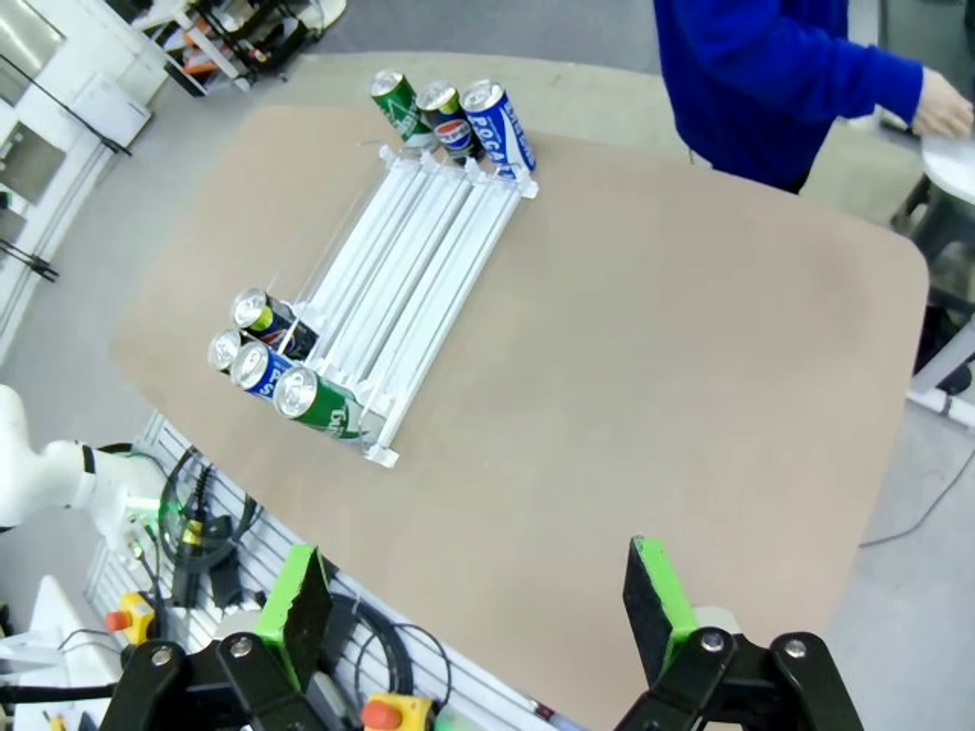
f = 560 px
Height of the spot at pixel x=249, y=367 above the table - 0.146 m
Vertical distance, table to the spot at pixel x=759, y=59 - 0.107 m
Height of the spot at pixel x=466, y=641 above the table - 0.000 m
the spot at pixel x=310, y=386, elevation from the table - 0.143 m
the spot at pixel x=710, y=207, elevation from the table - 0.000 m
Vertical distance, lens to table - 0.530 m
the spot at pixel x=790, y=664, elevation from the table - 0.428 m
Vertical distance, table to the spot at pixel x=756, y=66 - 0.097 m
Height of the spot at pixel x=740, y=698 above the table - 0.424 m
